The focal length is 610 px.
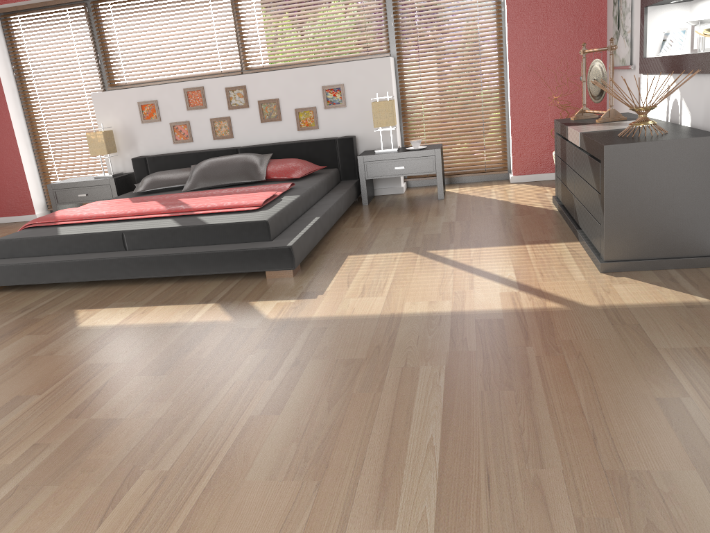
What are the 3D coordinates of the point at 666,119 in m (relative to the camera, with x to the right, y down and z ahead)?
(1.87, -0.88, 3.68)

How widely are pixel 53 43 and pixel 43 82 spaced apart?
0.41m

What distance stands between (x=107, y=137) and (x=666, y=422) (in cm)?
539

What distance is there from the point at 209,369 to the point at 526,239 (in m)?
2.14

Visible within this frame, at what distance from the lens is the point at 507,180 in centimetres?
570

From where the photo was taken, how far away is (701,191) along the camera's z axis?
9.19ft

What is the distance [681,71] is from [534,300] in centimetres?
167

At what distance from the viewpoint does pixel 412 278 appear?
10.5 feet

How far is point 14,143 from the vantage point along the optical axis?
6.30m

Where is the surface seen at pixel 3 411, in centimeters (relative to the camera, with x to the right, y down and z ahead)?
(-128, 53, 224)

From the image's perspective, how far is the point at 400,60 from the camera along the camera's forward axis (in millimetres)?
5610

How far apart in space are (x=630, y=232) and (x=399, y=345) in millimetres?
1321

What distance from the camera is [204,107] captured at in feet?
18.8

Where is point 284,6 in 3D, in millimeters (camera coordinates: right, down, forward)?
(-645, -2380, 5636)

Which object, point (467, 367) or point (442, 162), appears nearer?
point (467, 367)

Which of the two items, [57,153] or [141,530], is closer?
[141,530]

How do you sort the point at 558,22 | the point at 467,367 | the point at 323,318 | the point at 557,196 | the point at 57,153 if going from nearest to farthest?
the point at 467,367 → the point at 323,318 → the point at 557,196 → the point at 558,22 → the point at 57,153

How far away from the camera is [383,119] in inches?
205

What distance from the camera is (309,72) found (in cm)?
549

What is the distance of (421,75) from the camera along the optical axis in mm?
5601

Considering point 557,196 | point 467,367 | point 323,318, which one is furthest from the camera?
point 557,196

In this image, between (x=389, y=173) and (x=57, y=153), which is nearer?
(x=389, y=173)

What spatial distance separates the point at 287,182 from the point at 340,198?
51 centimetres
